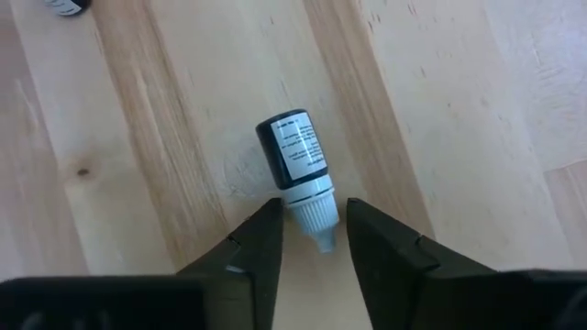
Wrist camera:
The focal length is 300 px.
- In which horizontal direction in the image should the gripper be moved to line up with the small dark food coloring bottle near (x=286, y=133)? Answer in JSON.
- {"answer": "left"}
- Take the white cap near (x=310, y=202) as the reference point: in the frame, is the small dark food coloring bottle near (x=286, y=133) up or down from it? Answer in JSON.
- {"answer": "up"}
